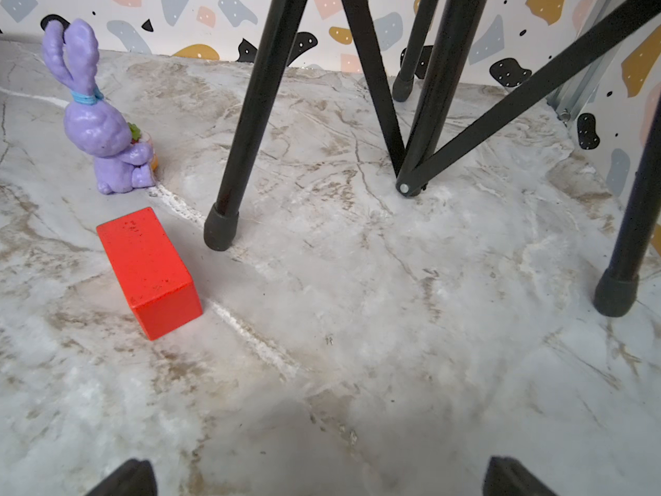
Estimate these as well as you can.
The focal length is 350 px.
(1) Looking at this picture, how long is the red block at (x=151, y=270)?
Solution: 0.061m
